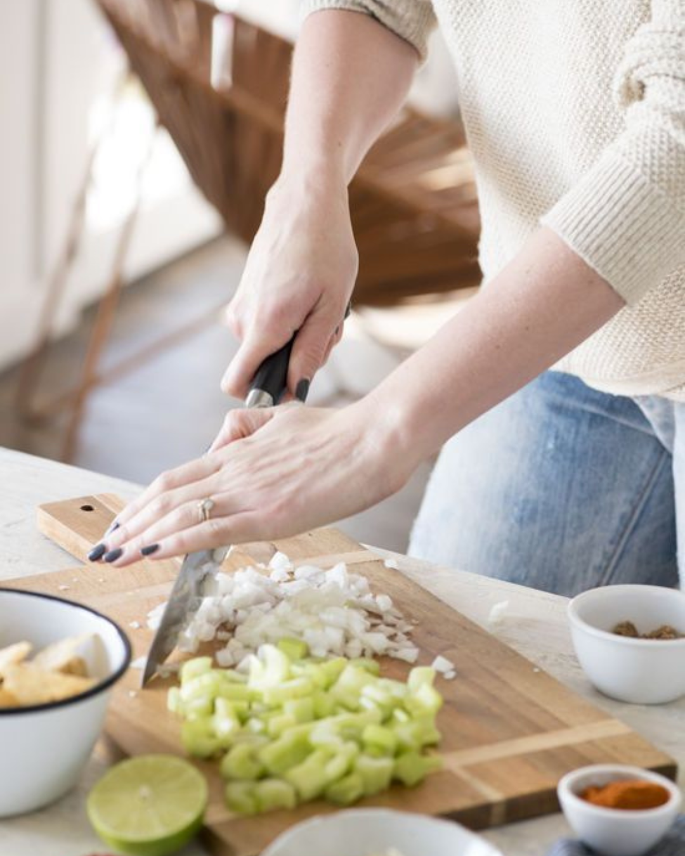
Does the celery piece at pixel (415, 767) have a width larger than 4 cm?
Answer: no
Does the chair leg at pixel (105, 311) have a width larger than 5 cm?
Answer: no
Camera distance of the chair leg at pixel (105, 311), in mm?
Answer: roughly 3211 mm
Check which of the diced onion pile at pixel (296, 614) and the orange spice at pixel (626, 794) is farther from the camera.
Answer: the diced onion pile
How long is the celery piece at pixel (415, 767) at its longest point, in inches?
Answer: roughly 1.1 in
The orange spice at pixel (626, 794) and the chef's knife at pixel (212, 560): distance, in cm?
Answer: roughly 32.3 cm
